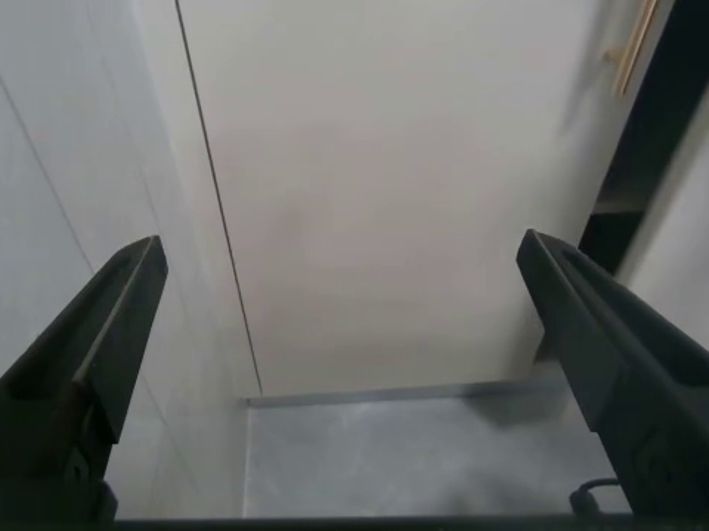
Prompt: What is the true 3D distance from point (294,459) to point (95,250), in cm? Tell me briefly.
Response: Looks like 57.1 cm.

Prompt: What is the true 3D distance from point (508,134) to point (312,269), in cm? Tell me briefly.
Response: Looks like 24.1 cm.

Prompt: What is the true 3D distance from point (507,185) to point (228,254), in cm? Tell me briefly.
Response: Looks like 29.7 cm.

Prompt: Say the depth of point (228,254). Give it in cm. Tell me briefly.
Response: Approximately 51.5 cm.

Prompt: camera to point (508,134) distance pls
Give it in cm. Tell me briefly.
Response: About 46.5 cm.

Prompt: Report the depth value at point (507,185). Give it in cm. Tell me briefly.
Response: About 50.3 cm from the camera.

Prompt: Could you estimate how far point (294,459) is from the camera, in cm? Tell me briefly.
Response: 72.5 cm, roughly.

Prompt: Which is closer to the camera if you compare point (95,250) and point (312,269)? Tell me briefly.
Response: The closer one is point (95,250).

